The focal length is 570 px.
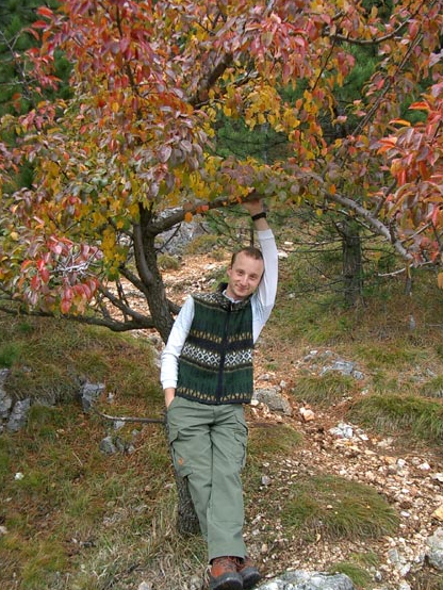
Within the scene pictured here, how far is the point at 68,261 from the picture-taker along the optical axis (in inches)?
89.8

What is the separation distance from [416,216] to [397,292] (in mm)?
4793

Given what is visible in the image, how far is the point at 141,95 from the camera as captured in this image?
2371 mm

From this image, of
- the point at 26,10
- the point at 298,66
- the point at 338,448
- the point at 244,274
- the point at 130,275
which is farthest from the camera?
the point at 26,10

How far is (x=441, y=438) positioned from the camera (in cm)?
409

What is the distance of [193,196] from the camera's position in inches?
129

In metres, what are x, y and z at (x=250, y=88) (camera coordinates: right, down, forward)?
(0.15, -1.04, 2.90)

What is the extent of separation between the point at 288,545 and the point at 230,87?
2.36m

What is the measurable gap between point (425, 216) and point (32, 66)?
4190 mm

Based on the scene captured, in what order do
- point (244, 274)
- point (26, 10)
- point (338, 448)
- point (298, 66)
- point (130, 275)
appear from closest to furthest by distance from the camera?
point (298, 66) → point (244, 274) → point (130, 275) → point (338, 448) → point (26, 10)

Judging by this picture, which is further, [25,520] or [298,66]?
[25,520]

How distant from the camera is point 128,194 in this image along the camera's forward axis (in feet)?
7.79

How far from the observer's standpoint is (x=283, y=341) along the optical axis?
592cm

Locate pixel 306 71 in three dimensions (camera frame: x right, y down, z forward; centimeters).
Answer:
(35, -91, 236)

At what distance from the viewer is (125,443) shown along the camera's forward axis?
12.9ft

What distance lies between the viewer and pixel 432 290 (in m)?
6.16

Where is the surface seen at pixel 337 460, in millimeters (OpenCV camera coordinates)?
(778, 1115, 3847)

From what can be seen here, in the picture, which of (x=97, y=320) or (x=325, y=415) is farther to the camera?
(x=325, y=415)

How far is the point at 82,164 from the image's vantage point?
8.91 ft

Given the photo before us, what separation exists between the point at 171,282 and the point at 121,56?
5385 mm

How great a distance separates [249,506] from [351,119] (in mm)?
3607

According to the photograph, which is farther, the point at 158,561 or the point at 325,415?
the point at 325,415

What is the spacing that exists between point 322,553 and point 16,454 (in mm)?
2089
